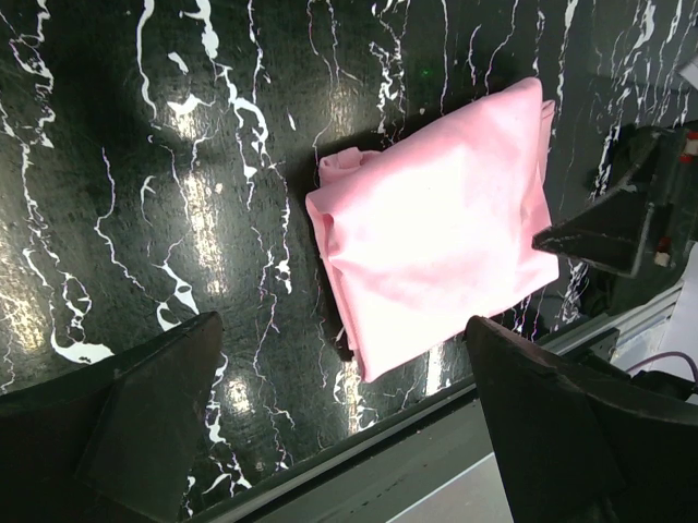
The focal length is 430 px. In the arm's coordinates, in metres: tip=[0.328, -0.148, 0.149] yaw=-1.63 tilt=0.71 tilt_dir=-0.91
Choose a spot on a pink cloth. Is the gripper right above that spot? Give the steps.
Pink cloth: at (425, 223)
Spot straight below the gripper: (222, 215)
Gap right in the image ~ 0.131 m
Gap up in the image ~ -0.016 m
Image right, in the arm's axes = (cos(yaw), sin(yaw)) = (cos(-1.63), sin(-1.63)) = (-0.059, -0.998)
Image up, in the arm's axes = (-sin(yaw), cos(yaw)) = (0.998, -0.059)
Move = gap right * image right + gap up * image up = 0.131 * (-0.059, -0.998) + (-0.016) * (0.998, -0.059) = (-0.024, -0.130) m
Target = tip + move = (0.328, -0.148) + (-0.024, -0.130) = (0.304, -0.278) m
Distance to move = sqrt((-0.024)**2 + (-0.130)**2) = 0.132 m
Lined up (within 0.02 m)? 0.132 >= 0.02, so no
